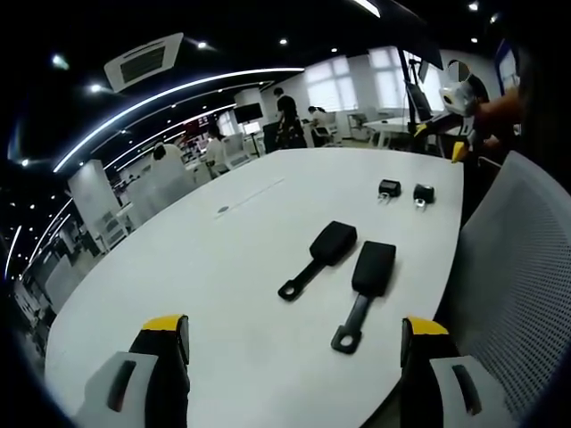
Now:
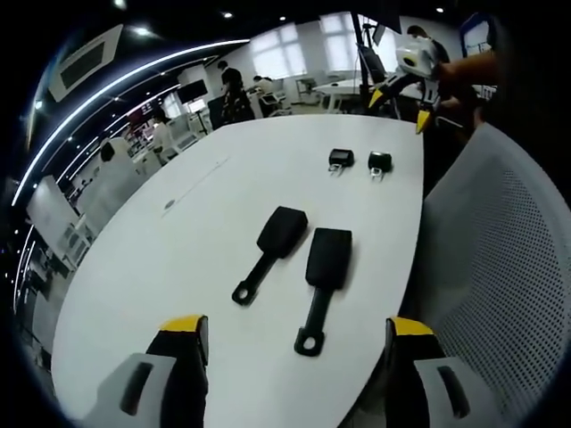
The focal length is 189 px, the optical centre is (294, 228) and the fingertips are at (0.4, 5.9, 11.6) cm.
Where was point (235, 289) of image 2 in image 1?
[283, 286]
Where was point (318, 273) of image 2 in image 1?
[364, 278]
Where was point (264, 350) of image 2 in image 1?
[302, 343]
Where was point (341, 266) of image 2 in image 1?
[384, 276]
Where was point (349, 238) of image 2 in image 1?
[393, 252]
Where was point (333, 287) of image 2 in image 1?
[374, 294]
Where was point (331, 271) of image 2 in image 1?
[375, 279]
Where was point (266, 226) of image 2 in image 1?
[319, 236]
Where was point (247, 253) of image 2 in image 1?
[295, 259]
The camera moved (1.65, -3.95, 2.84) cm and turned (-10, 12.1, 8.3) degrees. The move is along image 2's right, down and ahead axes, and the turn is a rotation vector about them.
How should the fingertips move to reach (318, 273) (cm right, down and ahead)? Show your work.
Match in image 1: (364, 278)
Lens distortion: small
Corrected for the turn = (364, 278) rotated by (10, -12.1, -8.3) degrees = (324, 235)
Parallax in y = 235 - 273 = -38 px
Pixels from centre = 235 - 228 = 7 px
Depth = (focal length · move down - pixels from centre · move ahead) / parallax = (189 · (-3.95) - 7 · 2.84) / (-38) = (-746.55 - 19.88) / (-38) = -766.43 / (-38) = 20.2 cm
Right of the camera ≈ 2.7 cm
Down from the camera ≈ 5.0 cm
Offset = (right, down, depth) - fingertips = (2.7, 5.0, 20.2) - (0.4, 5.9, 11.6) = (2.3, -0.9, 8.6) cm
If I closed now, would that point be between the fingertips? no
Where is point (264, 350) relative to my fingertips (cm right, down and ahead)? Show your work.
Match in image 1: (302, 343)
Lens distortion: too large to triangulate
Depth by eye ≈ 18.3 cm
Right of the camera ≈ -3.5 cm
Down from the camera ≈ 14.2 cm
Offset = (right, down, depth) - fingertips = (-3.5, 14.2, 18.3) - (0.4, 5.9, 11.6) = (-3.9, 8.3, 6.7) cm
If I closed now, would that point be between the fingertips? no
